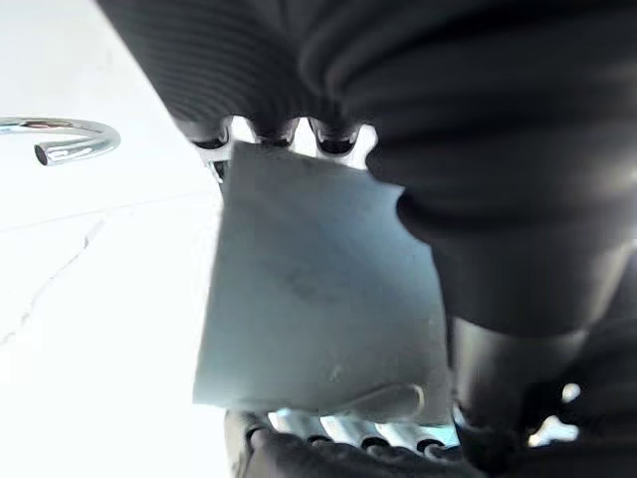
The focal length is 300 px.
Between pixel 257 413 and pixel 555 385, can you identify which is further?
pixel 257 413

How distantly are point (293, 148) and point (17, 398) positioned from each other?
1.874ft

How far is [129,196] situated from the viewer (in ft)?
1.70

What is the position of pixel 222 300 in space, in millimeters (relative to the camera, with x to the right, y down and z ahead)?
(-33, 16, 92)

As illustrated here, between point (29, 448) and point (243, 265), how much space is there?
0.60 m

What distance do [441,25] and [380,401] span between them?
0.10 m

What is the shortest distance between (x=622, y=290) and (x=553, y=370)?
0.02 meters

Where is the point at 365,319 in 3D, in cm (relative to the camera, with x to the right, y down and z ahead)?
(1.2, 2.3, 9.6)

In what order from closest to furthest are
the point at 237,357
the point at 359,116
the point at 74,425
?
the point at 359,116 < the point at 237,357 < the point at 74,425

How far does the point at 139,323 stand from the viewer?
1.754 feet

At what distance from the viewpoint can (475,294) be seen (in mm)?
61

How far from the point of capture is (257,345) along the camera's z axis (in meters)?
0.10

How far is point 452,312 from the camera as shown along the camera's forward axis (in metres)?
0.07

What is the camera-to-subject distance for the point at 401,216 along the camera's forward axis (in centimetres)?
6.5

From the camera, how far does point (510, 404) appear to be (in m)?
0.07

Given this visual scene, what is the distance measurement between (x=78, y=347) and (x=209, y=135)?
546 millimetres

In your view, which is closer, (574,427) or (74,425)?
(574,427)

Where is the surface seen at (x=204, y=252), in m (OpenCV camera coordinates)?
(-0.257, 0.011, 0.622)

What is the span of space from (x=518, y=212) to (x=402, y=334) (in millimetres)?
57

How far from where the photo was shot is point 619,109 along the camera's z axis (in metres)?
0.04

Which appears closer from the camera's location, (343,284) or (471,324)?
(471,324)

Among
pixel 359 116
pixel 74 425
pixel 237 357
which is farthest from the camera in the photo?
pixel 74 425

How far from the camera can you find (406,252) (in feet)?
0.32
